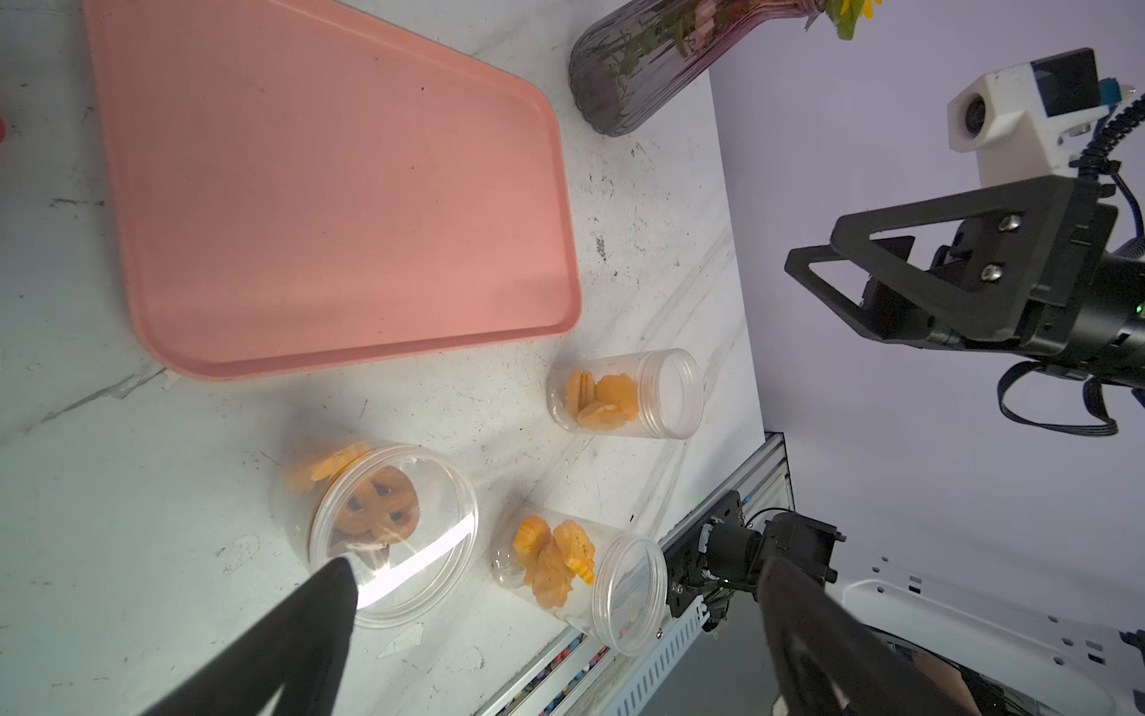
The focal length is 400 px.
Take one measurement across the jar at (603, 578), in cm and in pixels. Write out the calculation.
Real size: about 13.8 cm
Edge pixels: (501, 524), (664, 611)
Apparent size = sqrt((664 - 501)^2 + (611 - 524)^2) = 185 px
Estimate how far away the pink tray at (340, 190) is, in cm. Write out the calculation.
Real size: about 32.1 cm
Edge pixels: (112, 196), (558, 133)
Apparent size = sqrt((558 - 112)^2 + (196 - 133)^2) = 450 px
Distance from the camera = focal length * real size / apparent size = 400 * 32.1 / 450 = 28.5 cm
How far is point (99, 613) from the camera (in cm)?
18.4
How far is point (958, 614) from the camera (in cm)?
35.3
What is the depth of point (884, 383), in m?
0.623
